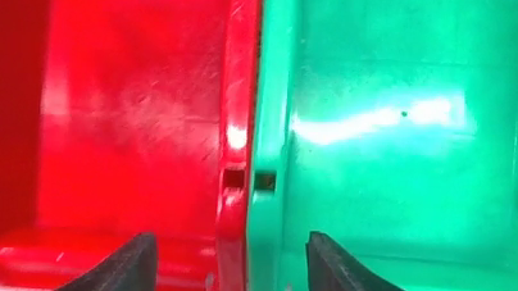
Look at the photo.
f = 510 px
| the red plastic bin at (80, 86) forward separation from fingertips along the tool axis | 11 centimeters |
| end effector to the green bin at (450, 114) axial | 9 centimeters |
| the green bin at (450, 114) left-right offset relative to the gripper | 10 centimeters to the right |
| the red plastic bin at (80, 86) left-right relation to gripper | left |
